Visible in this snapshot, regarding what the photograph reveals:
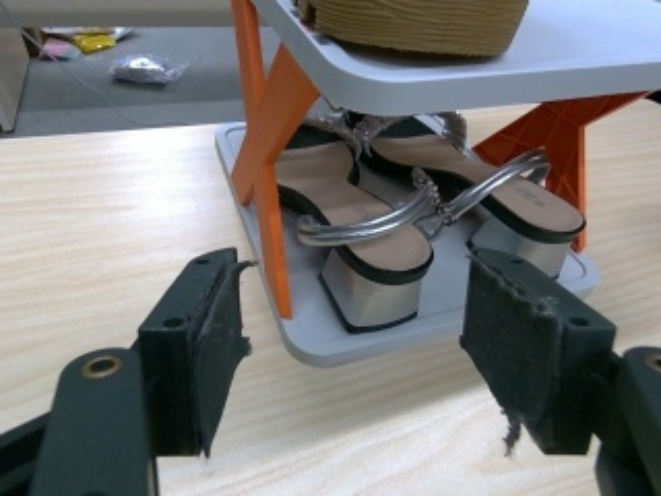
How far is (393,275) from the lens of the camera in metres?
0.239

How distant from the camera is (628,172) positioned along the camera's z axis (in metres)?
0.467

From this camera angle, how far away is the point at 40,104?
1.617 meters

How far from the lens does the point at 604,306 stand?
1.077ft

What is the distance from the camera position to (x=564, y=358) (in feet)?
0.238

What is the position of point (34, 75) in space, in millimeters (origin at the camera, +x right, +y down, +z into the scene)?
(-1200, -699, 1762)

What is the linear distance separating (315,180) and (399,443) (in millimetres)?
192

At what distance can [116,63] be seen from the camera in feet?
6.254

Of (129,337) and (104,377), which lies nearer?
(104,377)

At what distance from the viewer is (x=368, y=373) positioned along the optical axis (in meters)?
0.265

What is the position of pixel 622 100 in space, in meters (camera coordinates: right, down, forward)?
(0.191, -0.097, 0.297)

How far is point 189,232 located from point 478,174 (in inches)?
8.72

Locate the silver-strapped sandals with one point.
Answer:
(418,220)

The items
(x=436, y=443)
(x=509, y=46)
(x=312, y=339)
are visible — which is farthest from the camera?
(x=312, y=339)

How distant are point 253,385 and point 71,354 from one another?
10.5cm

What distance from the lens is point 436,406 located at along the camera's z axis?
0.256 m

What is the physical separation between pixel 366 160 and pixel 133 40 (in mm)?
2186

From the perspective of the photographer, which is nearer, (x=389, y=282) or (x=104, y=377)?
(x=104, y=377)
